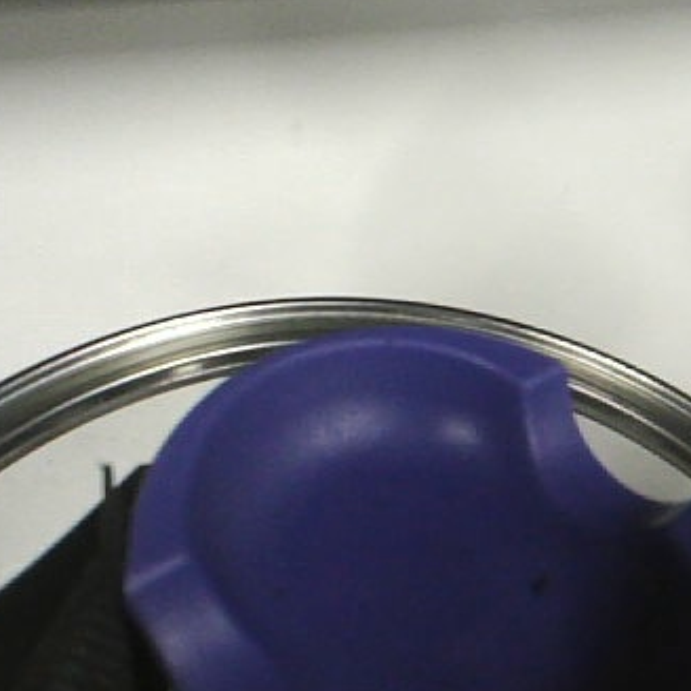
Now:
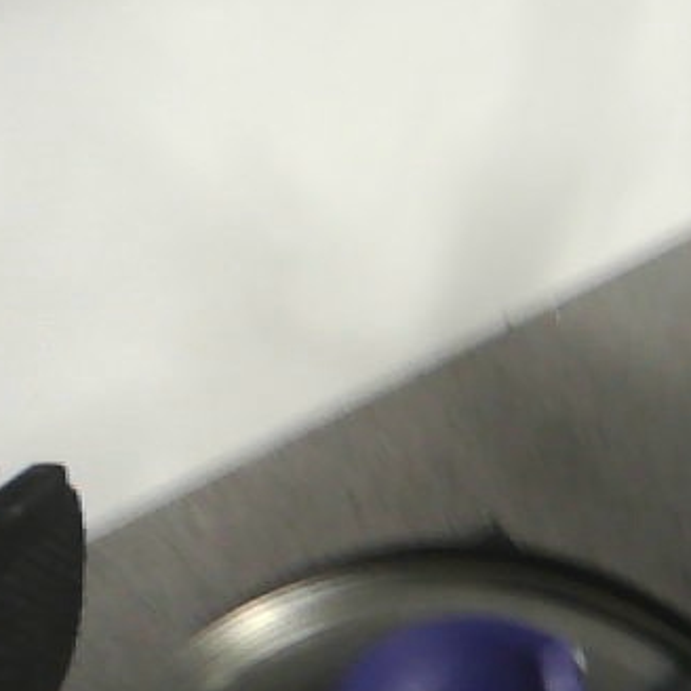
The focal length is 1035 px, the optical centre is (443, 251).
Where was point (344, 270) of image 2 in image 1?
out of view
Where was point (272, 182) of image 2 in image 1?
out of view
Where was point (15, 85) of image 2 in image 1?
out of view
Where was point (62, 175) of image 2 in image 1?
out of view
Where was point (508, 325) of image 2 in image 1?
out of view
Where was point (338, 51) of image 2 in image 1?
out of view
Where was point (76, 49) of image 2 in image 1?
out of view
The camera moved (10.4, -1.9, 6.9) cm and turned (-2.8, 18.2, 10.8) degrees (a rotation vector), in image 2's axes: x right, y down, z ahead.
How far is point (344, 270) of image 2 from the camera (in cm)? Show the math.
Same point in image 1: out of view, so can't triangulate
Depth by eye ≈ 47.5 cm
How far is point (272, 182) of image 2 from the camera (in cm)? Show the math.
Same point in image 1: out of view, so can't triangulate
Depth by eye ≈ 42.5 cm
